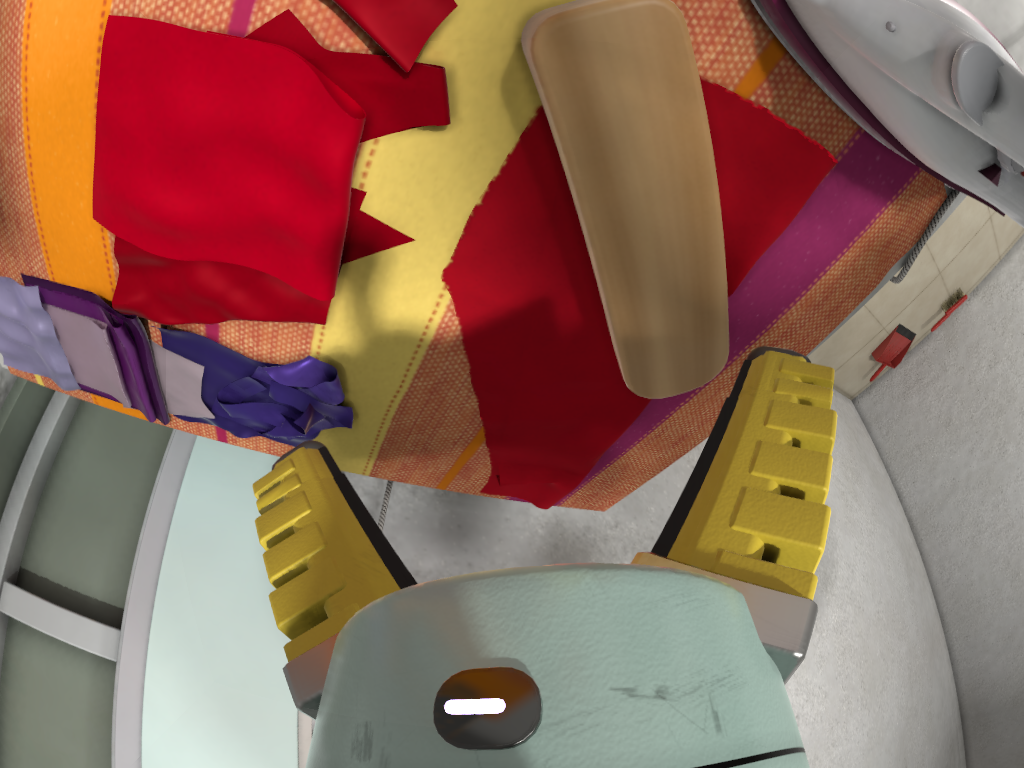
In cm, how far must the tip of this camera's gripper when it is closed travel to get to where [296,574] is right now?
6.9

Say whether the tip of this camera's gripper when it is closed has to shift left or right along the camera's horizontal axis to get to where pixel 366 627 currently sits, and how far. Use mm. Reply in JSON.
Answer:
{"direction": "left", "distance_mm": 24}

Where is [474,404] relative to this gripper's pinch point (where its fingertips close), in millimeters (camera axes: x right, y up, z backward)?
(-36, 0, -228)

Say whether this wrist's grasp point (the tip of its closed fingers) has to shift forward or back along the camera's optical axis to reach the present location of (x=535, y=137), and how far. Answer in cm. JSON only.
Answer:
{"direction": "forward", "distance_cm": 6.9}

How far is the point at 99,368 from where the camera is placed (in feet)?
0.860

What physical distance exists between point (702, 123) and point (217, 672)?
536mm

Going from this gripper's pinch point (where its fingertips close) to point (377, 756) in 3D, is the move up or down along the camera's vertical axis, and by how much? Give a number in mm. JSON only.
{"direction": "down", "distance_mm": 18}

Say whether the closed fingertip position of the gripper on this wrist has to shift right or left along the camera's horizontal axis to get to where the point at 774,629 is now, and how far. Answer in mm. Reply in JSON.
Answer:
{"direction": "right", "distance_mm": 26}

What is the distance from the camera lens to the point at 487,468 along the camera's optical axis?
1.404 ft

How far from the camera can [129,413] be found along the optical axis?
317 millimetres

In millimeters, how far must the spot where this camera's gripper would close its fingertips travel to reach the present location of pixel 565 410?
244

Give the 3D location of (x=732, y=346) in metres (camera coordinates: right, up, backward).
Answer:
(0.172, 0.029, -0.314)

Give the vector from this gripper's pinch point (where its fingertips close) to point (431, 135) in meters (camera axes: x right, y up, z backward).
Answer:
(-0.044, 0.132, -0.065)

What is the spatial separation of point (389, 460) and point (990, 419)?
8.043 feet

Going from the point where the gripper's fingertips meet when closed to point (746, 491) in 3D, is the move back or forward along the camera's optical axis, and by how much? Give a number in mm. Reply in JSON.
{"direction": "back", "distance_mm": 54}

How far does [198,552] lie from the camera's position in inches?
13.69

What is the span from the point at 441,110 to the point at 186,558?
1.490 feet

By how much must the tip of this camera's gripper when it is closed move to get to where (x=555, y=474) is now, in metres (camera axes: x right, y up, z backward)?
(0.037, -0.075, -0.318)

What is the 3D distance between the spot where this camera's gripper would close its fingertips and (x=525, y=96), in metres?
0.155

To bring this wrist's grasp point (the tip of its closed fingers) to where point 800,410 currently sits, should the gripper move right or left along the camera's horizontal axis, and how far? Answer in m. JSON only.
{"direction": "right", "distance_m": 0.051}
